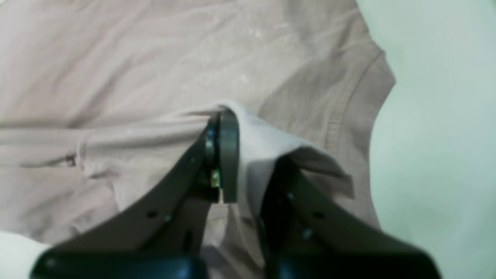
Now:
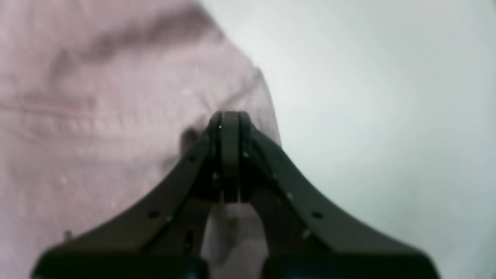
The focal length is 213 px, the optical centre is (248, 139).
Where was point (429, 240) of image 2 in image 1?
[426, 211]
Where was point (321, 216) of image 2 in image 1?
on the gripper
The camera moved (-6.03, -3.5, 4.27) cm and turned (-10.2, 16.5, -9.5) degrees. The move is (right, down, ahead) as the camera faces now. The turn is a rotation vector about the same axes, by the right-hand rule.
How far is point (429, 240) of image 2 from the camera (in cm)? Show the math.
In image 1: (426, 211)
Lens distortion: small
Corrected for the turn = (426, 211) rotated by (10.2, -16.5, 9.5) degrees = (327, 181)
Shift in x = 327 - 429 = -102 px
Pixels from centre = 327 - 248 = 79 px
Depth = (focal length * move right - pixels from centre * move ahead) / shift = (213 * (-6.03) - 79 * 4.27) / (-102) = (-1284.39 - 337.33) / (-102) = -1621.72 / (-102) = 15.9 cm
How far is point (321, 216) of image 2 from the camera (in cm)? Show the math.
In image 1: it moves with the camera, so can't triangulate
Estimated depth: about 5.8 cm
